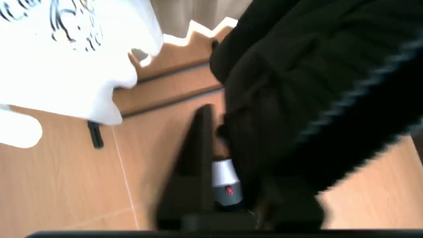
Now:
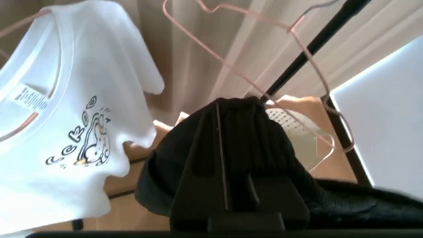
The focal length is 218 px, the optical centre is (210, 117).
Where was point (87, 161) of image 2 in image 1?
[69, 36]
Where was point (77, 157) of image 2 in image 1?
[50, 21]
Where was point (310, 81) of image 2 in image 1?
out of view
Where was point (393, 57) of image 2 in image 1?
out of view
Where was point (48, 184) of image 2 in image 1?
[20, 54]
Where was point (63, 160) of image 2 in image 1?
[29, 20]
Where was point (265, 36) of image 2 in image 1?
out of view
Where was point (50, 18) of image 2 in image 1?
out of view
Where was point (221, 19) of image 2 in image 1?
out of view
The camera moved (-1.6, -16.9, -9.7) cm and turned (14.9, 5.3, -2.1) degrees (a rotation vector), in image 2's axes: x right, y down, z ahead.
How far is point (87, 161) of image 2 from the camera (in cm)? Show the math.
In image 1: (69, 36)
Lens distortion: small
Corrected for the turn = (69, 36) rotated by (-14.9, -5.3, 2.1) degrees = (51, 88)
Shift in y = 88 - 161 = -73 px
Pixels from centre = 88 - 117 = -29 px
Depth = (focal length * move down - pixels from centre * move ahead) / shift = (218 * (-16.9) - (-29) * (-9.7)) / (-73) = (-3684.2 - 281.3) / (-73) = -3965.5 / (-73) = 54.3 cm
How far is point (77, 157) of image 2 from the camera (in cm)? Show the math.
In image 1: (50, 21)
Lens distortion: small
Corrected for the turn = (50, 21) rotated by (-14.9, -5.3, 2.1) degrees = (34, 73)
Shift in y = 73 - 157 = -84 px
Pixels from centre = 73 - 117 = -44 px
Depth = (focal length * move down - pixels from centre * move ahead) / shift = (218 * (-16.9) - (-44) * (-9.7)) / (-84) = (-3684.2 - 426.8) / (-84) = -4111 / (-84) = 48.9 cm
